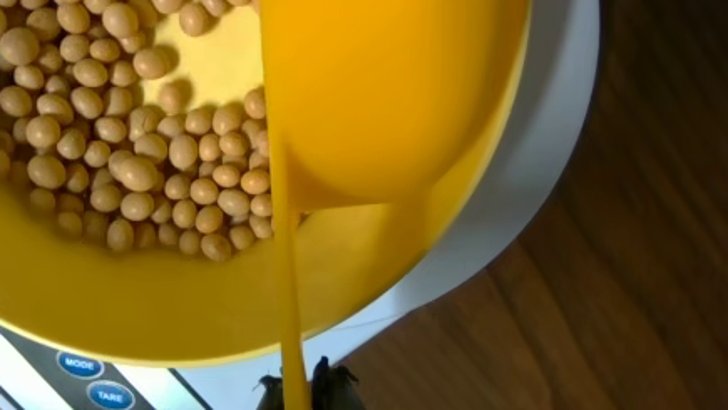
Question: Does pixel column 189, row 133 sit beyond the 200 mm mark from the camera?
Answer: Nope.

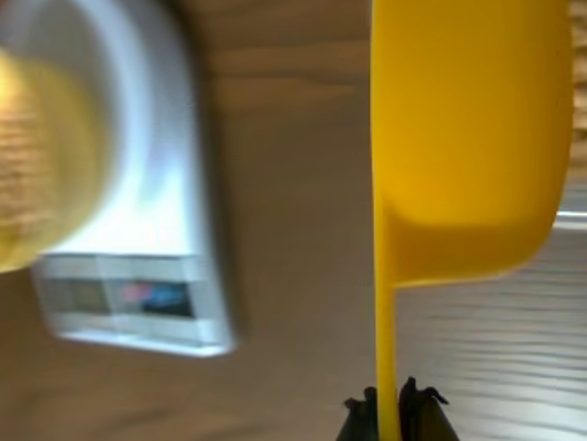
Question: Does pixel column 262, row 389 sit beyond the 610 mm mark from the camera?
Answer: Nope.

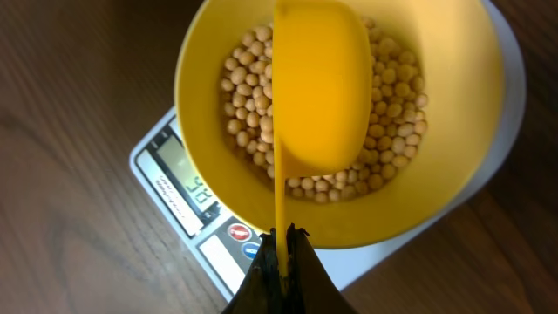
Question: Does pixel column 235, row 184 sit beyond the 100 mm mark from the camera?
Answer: Yep.

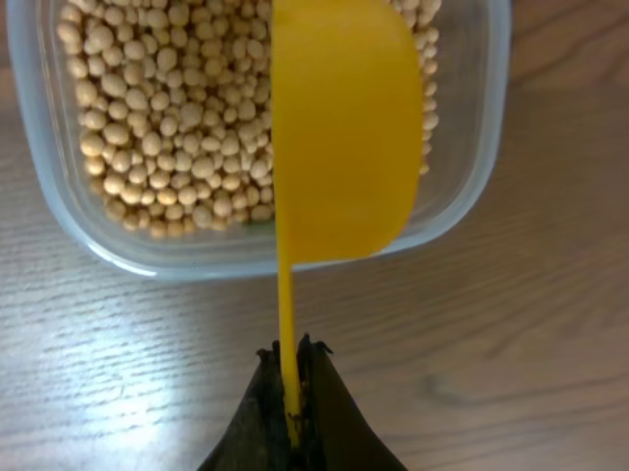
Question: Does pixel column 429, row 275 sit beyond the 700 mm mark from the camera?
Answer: Nope.

